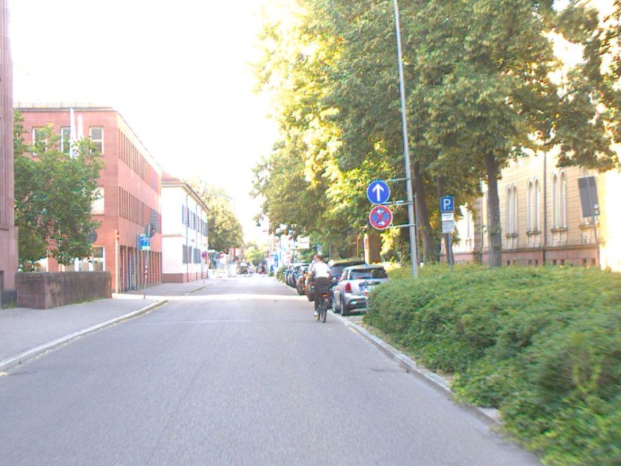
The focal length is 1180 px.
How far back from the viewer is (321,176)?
6456 cm

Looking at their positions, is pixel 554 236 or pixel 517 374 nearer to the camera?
pixel 517 374

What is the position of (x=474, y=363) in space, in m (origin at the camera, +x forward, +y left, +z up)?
(15.73, -2.18, -1.65)

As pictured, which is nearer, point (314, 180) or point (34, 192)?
point (34, 192)

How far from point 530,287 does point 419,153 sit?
18810mm

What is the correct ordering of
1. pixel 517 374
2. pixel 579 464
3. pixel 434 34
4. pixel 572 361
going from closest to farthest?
1. pixel 579 464
2. pixel 572 361
3. pixel 517 374
4. pixel 434 34

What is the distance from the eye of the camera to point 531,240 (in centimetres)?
7938

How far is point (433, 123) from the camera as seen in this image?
31264 mm

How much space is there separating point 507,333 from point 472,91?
17.0 m

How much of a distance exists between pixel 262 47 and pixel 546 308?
42.6 metres

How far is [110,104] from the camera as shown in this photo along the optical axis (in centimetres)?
6316

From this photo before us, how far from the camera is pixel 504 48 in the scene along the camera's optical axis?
35.7 meters

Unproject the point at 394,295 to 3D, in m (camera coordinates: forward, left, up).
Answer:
(24.33, -1.73, -1.23)

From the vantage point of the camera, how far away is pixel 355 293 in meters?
35.0

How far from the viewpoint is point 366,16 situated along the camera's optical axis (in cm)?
3879

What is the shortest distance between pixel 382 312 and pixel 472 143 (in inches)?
304

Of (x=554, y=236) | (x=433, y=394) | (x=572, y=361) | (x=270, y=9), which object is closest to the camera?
(x=572, y=361)

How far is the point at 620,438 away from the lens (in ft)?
26.9

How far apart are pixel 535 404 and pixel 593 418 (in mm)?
1520

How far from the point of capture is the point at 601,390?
9.64 meters

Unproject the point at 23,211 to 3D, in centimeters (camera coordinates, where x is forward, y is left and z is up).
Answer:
(4283, 1045, 75)

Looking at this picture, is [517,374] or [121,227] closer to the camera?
[517,374]

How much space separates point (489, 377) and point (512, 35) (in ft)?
69.7
